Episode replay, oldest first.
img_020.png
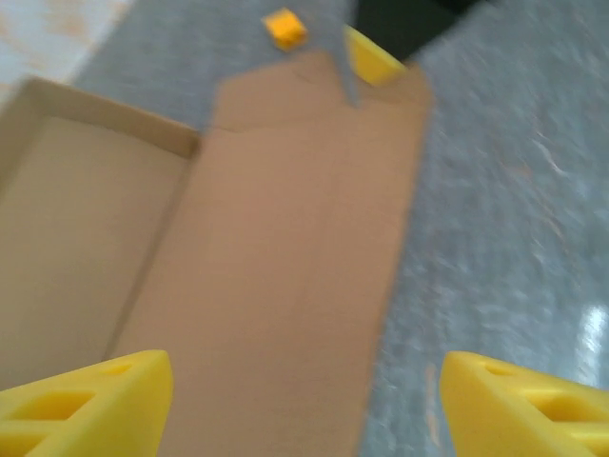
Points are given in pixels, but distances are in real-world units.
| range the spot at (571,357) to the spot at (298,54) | 15.1in |
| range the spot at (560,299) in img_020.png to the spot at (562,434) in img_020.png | 10.8in |
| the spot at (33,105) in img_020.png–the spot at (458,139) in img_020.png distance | 15.6in |
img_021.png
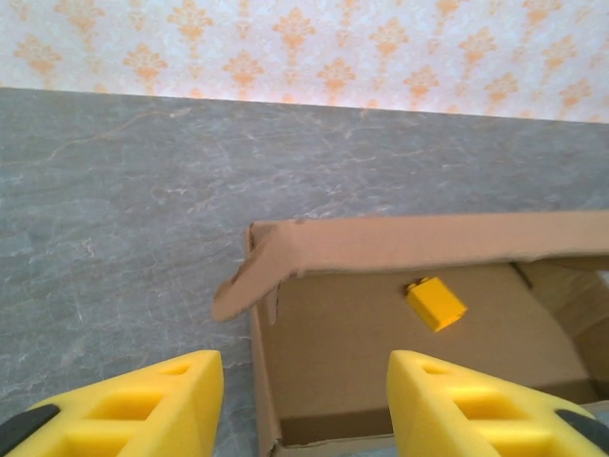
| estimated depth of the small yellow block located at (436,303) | 12.5in |
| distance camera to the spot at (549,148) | 22.5in |
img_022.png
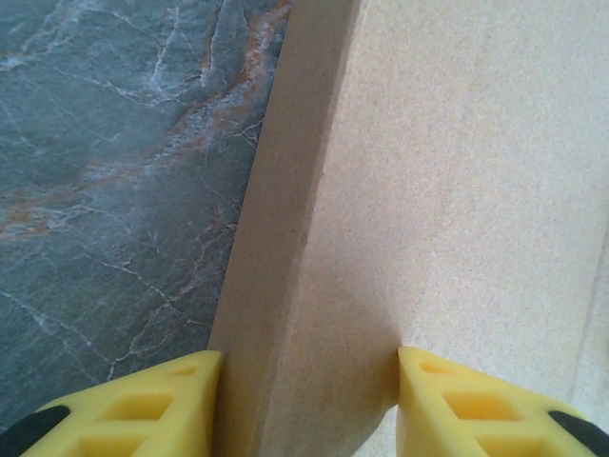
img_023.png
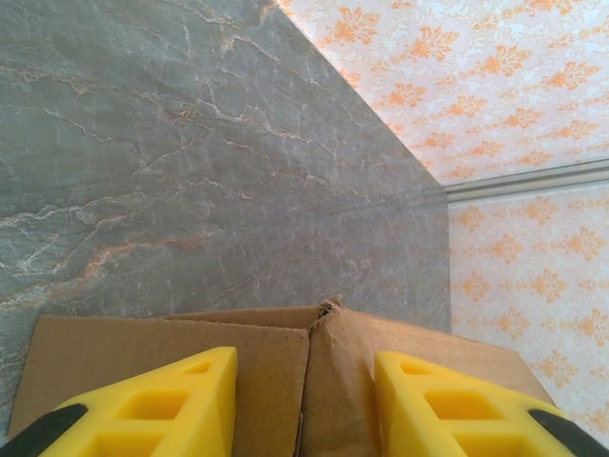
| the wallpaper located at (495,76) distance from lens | 18.6in |
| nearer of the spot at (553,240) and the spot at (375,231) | the spot at (375,231) |
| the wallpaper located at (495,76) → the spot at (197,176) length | 16.3in |
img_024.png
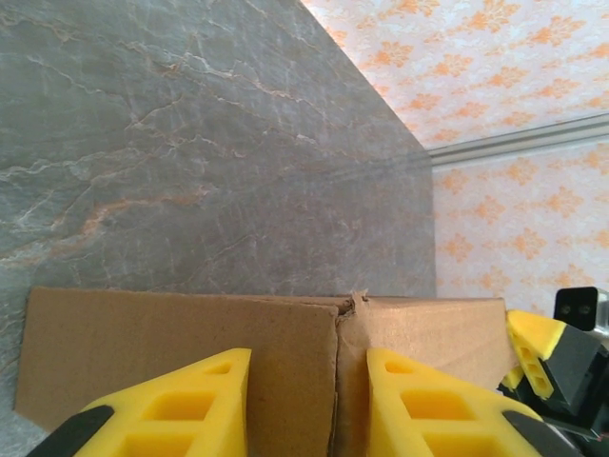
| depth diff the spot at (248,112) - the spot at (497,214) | -16.4in |
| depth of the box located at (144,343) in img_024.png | 4.6in |
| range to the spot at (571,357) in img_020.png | 10.4in |
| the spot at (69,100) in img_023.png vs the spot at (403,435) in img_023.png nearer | the spot at (403,435) in img_023.png |
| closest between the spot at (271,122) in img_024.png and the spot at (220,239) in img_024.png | the spot at (220,239) in img_024.png |
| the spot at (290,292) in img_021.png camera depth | 13.0in |
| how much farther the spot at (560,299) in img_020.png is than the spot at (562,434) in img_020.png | 8.8in |
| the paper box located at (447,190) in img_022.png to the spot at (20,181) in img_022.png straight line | 4.0in |
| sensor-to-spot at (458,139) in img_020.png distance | 13.7in |
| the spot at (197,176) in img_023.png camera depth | 10.3in |
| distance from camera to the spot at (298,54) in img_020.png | 16.7in |
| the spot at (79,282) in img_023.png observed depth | 7.6in |
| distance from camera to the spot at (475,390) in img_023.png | 2.7in |
